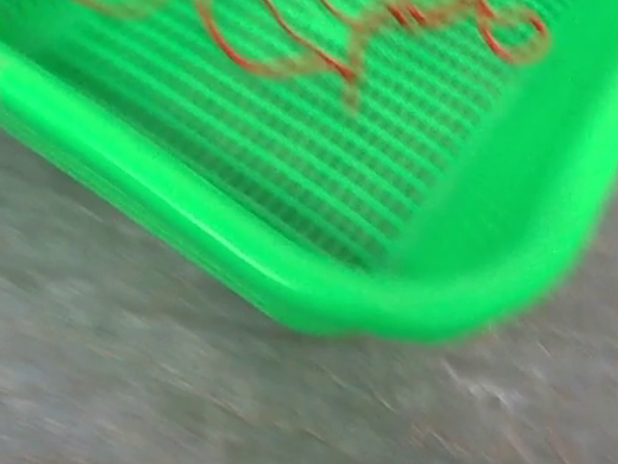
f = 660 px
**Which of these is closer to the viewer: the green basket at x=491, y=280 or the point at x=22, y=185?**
The green basket at x=491, y=280

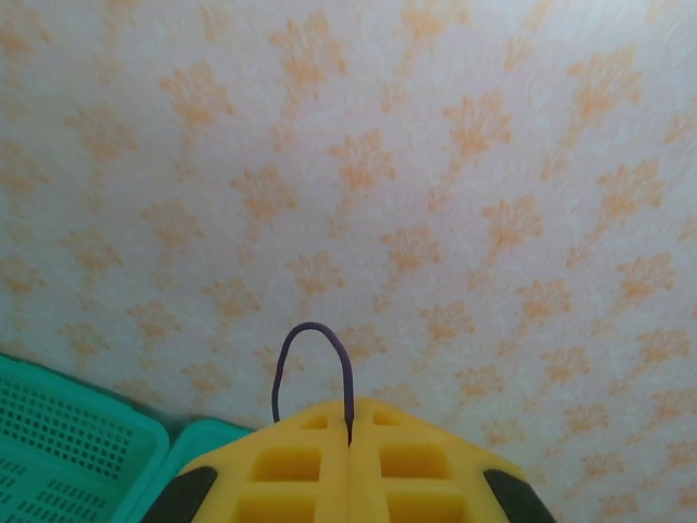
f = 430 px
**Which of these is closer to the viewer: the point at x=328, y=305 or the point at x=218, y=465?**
The point at x=218, y=465

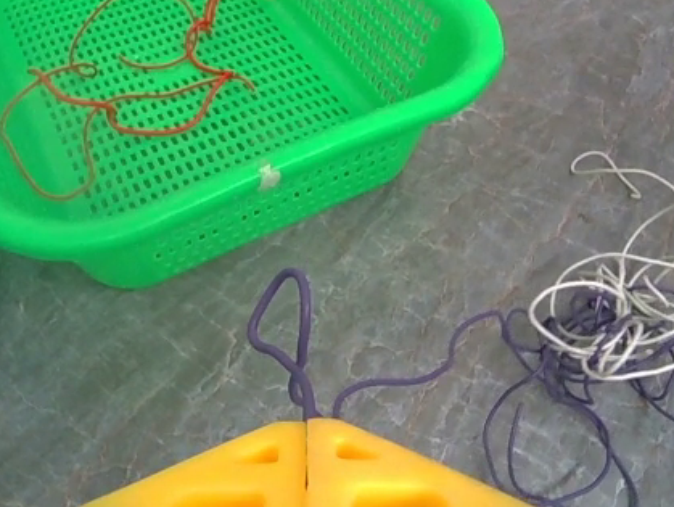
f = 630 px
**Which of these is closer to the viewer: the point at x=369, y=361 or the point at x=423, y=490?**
The point at x=423, y=490

